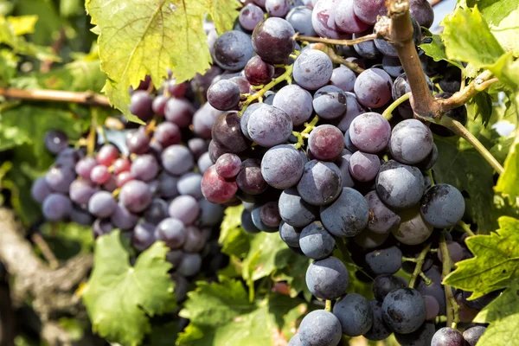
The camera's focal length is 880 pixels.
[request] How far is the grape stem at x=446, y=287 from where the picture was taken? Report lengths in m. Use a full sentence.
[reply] From the viewpoint of this photo, the grape stem at x=446, y=287 is 0.323 m away.
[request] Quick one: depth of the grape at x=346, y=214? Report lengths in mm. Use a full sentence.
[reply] The distance from the camera to the grape at x=346, y=214 is 305 mm.
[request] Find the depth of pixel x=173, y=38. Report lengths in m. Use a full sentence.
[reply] Pixel x=173, y=38 has a depth from the camera of 0.350 m.
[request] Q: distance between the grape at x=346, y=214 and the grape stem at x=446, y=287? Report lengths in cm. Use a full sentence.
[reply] The actual distance between the grape at x=346, y=214 and the grape stem at x=446, y=287 is close to 5.1 cm.
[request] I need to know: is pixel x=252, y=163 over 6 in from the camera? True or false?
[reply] True.
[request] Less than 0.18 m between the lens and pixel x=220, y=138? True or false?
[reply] False.
